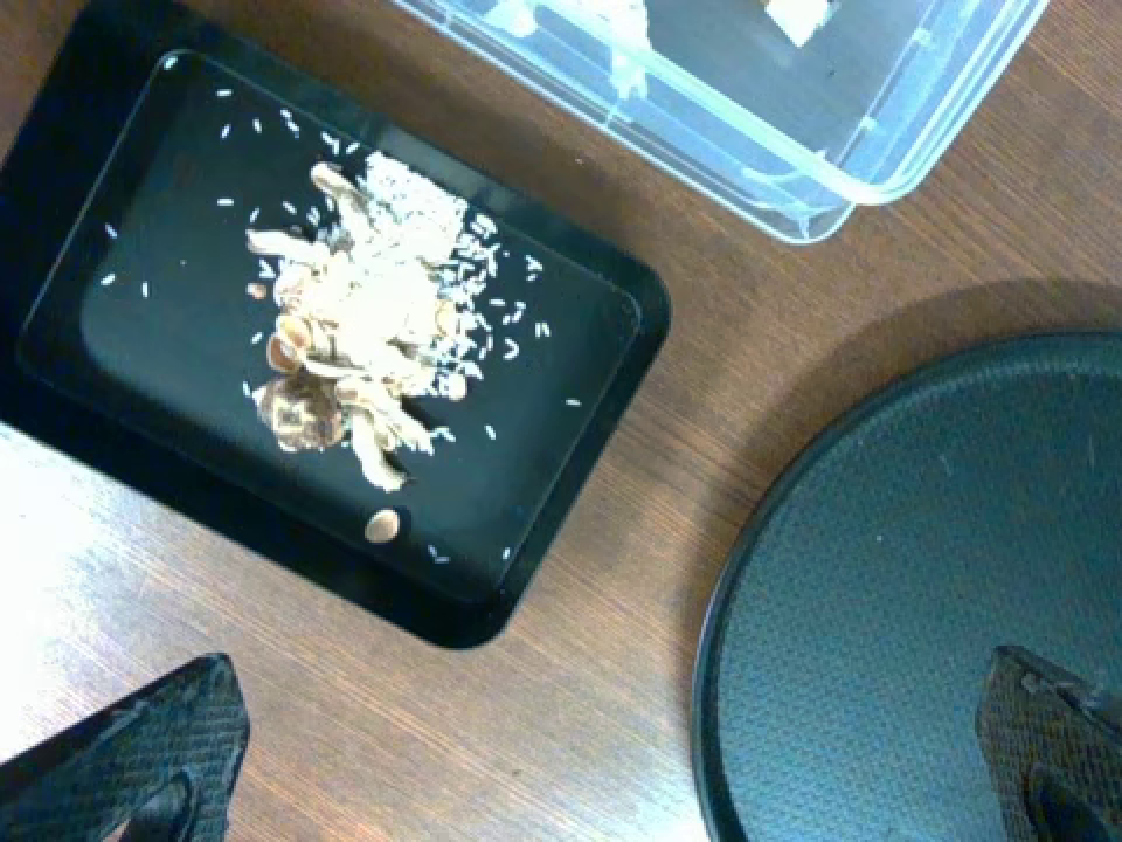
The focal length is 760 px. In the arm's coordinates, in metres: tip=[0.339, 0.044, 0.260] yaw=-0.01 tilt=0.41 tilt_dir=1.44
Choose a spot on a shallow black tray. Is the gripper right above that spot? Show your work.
Shallow black tray: pixel (12, 305)
Where the gripper would land: (589, 471)
Gap right in the image: about -0.264 m
Gap up in the image: about 0.074 m
Image right, in the arm's axes = (cos(yaw), sin(yaw)) = (cos(-0.01), sin(-0.01)) = (1.000, -0.010)
Image up, in the arm's axes = (-sin(yaw), cos(yaw)) = (0.010, 1.000)
Move = gap right * image right + gap up * image up = -0.264 * (1.000, -0.010) + 0.074 * (0.010, 1.000) = (-0.263, 0.077) m
Target = tip + move = (0.339, 0.044) + (-0.263, 0.077) = (0.076, 0.121) m
Distance to move = sqrt((-0.263)^2 + 0.077^2) = 0.274 m
Lined up (within 0.02 m)? 0.274 >= 0.02, so no
